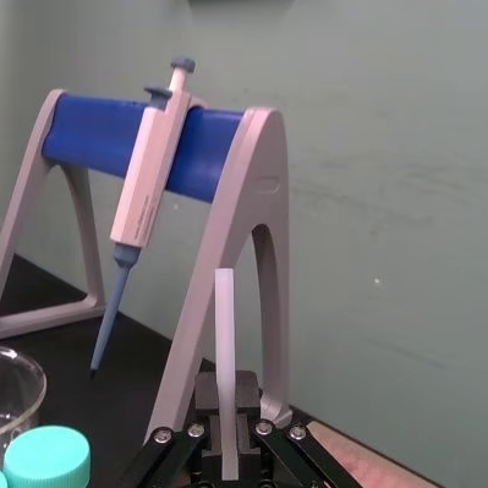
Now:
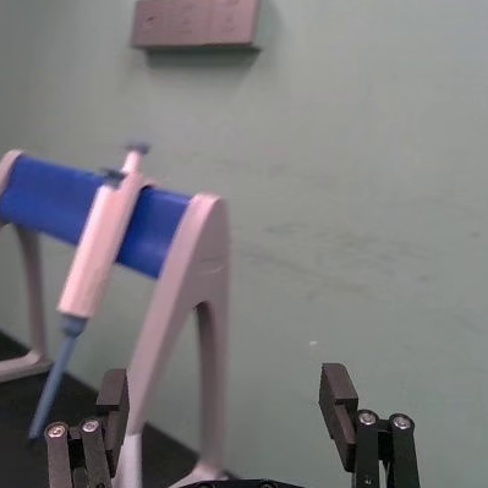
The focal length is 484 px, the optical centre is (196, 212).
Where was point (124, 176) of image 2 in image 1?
[169, 95]
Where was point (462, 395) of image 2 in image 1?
out of view
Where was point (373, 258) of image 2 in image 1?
[442, 187]
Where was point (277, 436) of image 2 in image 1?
[340, 376]
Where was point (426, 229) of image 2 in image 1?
out of view
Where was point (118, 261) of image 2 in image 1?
[168, 188]
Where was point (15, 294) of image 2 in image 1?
[71, 248]
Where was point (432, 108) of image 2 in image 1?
out of view
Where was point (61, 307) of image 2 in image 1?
[112, 237]
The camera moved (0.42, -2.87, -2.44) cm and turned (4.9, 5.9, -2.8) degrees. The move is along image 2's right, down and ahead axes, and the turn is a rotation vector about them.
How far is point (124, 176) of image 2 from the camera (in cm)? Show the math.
Match in image 1: (169, 95)
Lens distortion: small
Without the rotation = (169, 95) rotated by (-4.9, -5.9, 2.8) degrees = (124, 135)
Parallax in y = 135 − 176 = -41 px
Pixels from centre = 135 − 212 = -77 px
Depth = (focal length × move down − pixels from centre × move ahead) ÷ parallax = (484 × (-2.87) − (-77) × (-2.44)) ÷ (-41) = (-1389.08 − 187.88) ÷ (-41) = -1576.96 ÷ (-41) = 38.5 cm
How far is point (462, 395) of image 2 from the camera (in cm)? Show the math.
Match in image 1: out of view, so can't triangulate
Depth by eye ≈ 58.8 cm
